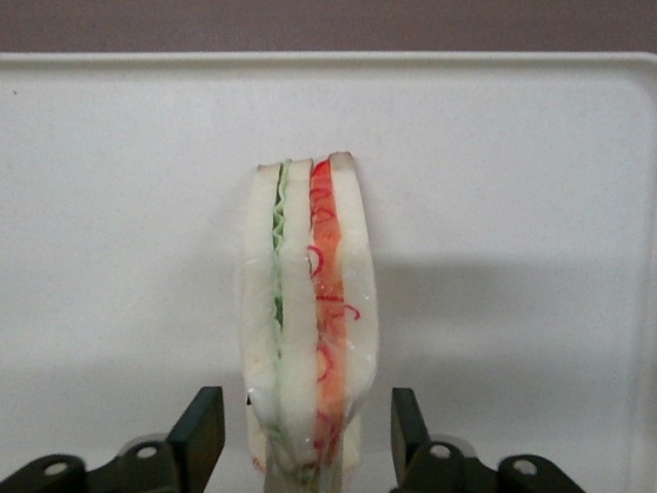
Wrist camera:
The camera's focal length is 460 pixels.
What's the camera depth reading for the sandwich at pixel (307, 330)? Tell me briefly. Looks like 150 millimeters.
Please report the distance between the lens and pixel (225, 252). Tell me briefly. 230 millimeters, roughly.
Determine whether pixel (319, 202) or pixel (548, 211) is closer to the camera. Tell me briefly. pixel (319, 202)
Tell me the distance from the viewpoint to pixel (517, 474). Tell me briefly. Pixel (517, 474) sits about 99 millimeters away.
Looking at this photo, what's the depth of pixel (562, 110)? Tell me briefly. 222 millimeters, roughly.
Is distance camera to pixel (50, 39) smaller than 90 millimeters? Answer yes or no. no
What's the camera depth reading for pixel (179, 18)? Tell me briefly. Pixel (179, 18) sits about 218 millimeters away.
